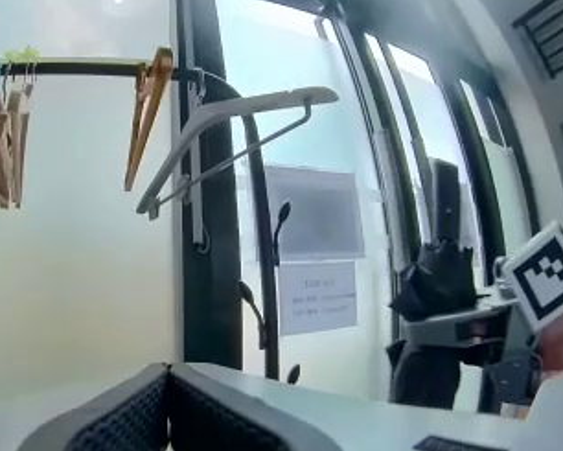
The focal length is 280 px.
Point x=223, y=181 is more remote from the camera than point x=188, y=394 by 657mm.
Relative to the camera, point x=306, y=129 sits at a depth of 969mm.
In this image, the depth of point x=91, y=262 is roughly 554mm.
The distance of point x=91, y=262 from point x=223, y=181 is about 411mm.
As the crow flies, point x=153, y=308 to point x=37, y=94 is 714mm.
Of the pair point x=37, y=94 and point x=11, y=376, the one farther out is point x=37, y=94.
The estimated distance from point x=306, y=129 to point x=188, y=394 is 971mm.
